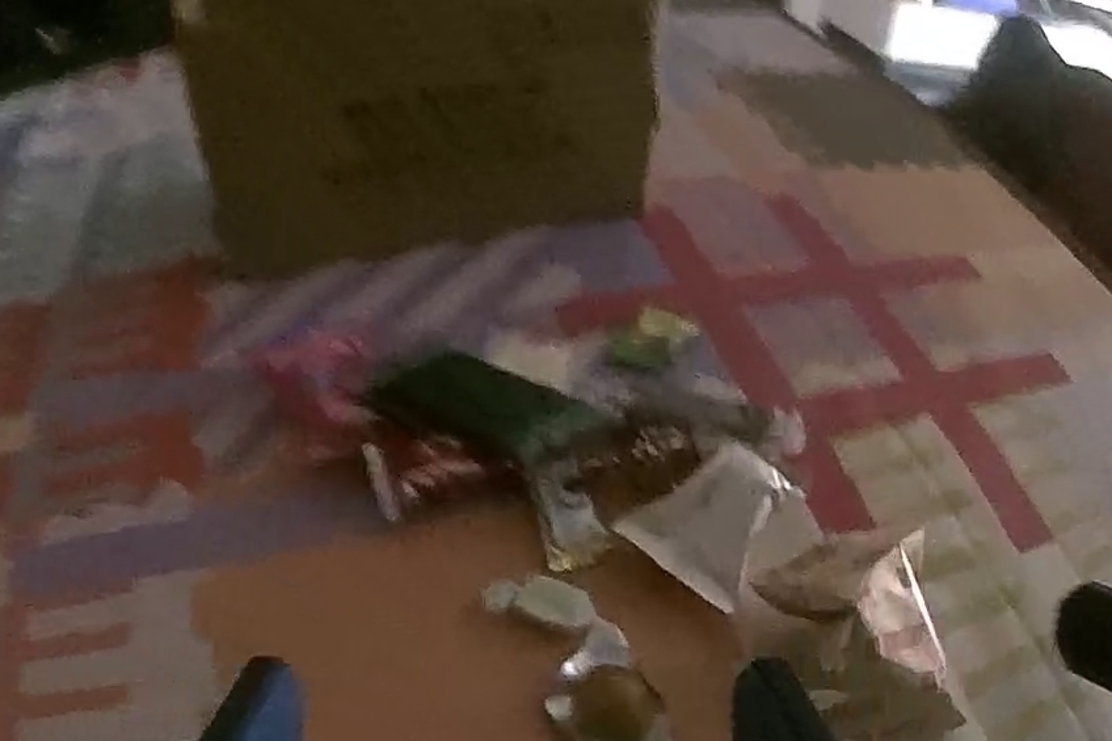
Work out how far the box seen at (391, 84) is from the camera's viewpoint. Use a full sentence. The box seen at (391, 84) sits 33.9 cm from the camera.
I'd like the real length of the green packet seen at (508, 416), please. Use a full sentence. Measured end to end, the green packet seen at (508, 416) is approximately 8.2 cm.
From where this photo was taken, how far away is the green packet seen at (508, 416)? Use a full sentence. The scene depth at the green packet seen at (508, 416) is 30.3 cm.
